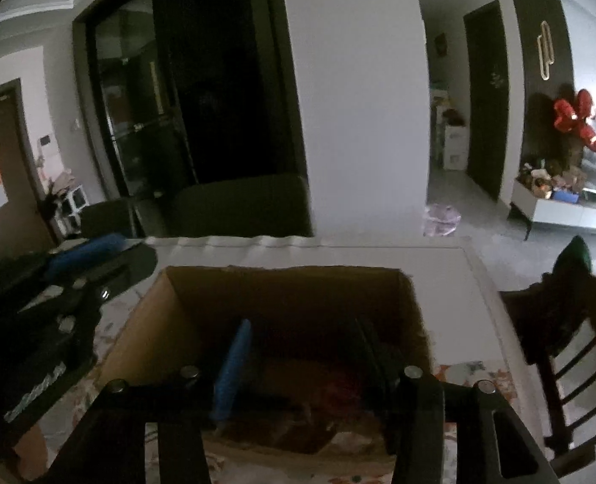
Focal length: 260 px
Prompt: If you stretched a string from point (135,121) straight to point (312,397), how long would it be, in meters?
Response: 1.841 m.

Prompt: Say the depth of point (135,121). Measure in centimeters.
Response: 135.5 cm.

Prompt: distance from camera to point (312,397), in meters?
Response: 0.240 m.

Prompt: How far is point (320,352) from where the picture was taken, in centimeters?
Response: 27.2 cm.

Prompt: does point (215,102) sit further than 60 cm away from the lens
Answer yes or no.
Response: Yes.

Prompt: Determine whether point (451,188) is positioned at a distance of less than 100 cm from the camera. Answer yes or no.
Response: No.

